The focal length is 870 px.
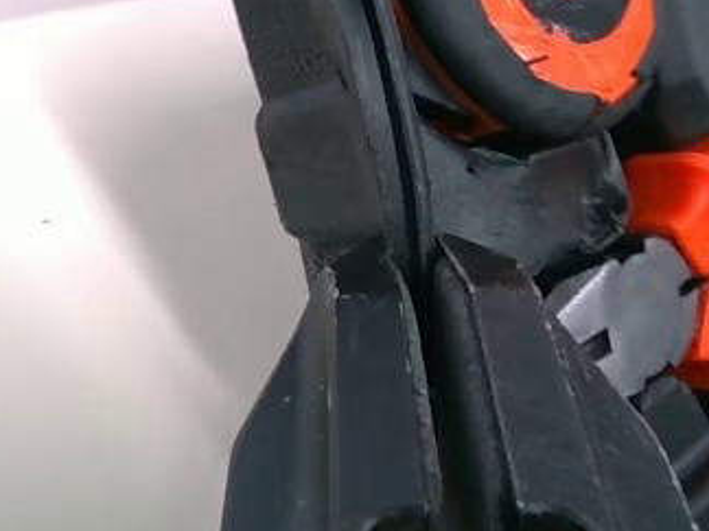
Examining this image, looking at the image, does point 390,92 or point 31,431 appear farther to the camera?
point 31,431

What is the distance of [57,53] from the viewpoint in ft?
0.692

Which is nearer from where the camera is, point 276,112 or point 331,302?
point 331,302

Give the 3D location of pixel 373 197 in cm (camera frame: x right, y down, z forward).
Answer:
(0.2, -0.8, 9.5)

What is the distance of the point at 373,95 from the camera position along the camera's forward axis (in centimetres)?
9.3

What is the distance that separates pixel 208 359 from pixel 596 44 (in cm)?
8.9

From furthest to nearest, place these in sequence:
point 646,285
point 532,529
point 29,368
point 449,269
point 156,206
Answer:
1. point 156,206
2. point 29,368
3. point 646,285
4. point 449,269
5. point 532,529

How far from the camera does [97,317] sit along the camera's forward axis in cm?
16.3

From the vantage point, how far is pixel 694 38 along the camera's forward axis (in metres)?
0.136

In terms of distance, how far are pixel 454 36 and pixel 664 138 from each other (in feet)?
0.184

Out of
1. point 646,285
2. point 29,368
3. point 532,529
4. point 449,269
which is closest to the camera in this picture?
point 532,529

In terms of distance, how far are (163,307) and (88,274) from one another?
0.053 ft

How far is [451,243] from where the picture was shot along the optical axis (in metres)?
0.093

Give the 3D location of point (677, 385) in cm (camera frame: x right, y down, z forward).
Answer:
(5.0, 1.9, 13.6)

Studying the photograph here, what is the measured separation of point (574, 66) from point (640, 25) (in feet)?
0.057

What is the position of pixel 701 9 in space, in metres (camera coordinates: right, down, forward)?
(0.056, -0.041, 0.138)

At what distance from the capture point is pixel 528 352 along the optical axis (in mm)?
73

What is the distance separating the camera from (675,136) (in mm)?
142

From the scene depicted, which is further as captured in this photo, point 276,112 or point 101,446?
point 101,446

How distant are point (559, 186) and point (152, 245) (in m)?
0.089

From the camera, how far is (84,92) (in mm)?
203

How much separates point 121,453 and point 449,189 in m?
0.076

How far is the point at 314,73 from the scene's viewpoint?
97 mm
